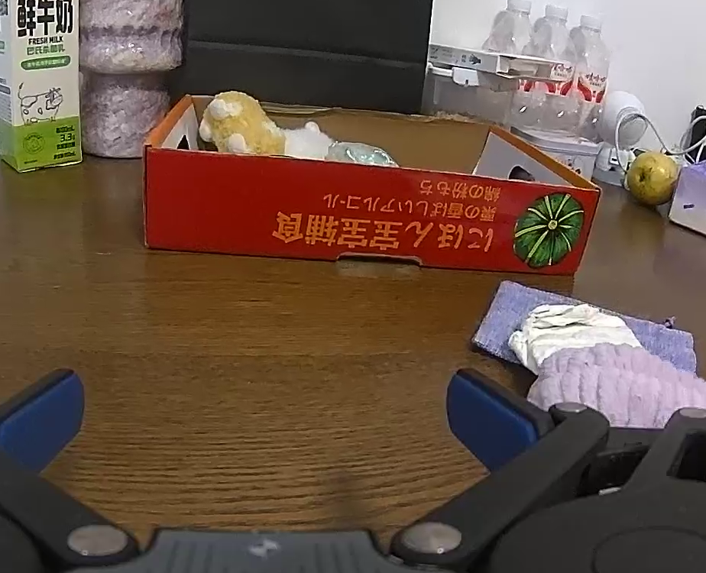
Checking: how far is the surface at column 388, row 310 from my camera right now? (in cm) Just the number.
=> 33.7
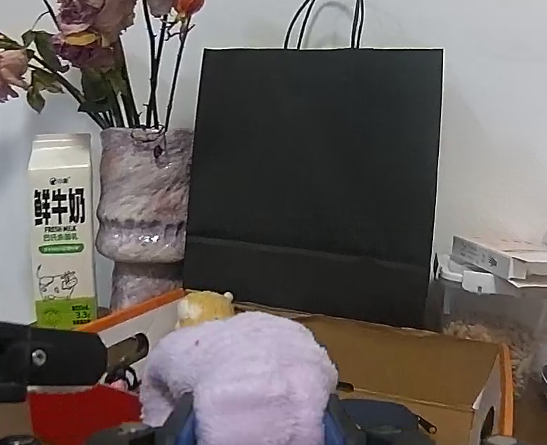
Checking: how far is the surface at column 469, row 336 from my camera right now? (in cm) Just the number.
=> 46.4
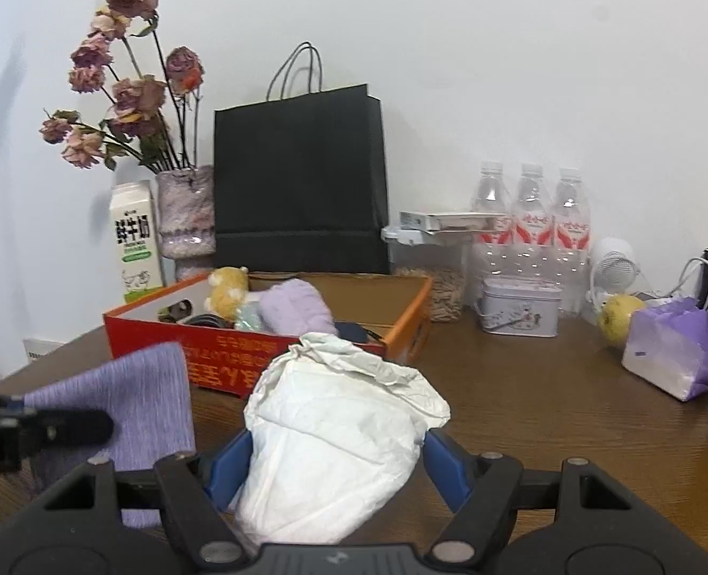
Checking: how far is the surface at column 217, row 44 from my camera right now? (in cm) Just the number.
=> 61.3
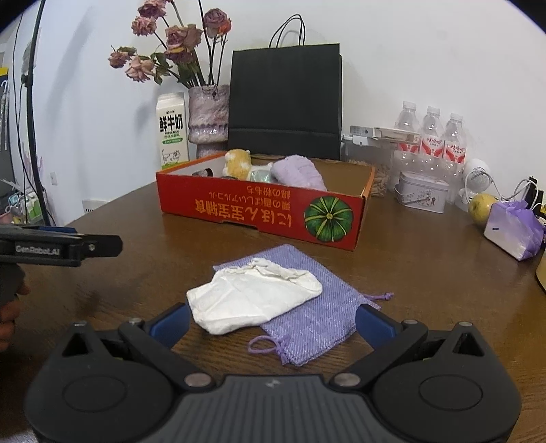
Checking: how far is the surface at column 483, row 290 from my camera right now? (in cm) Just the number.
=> 22.1
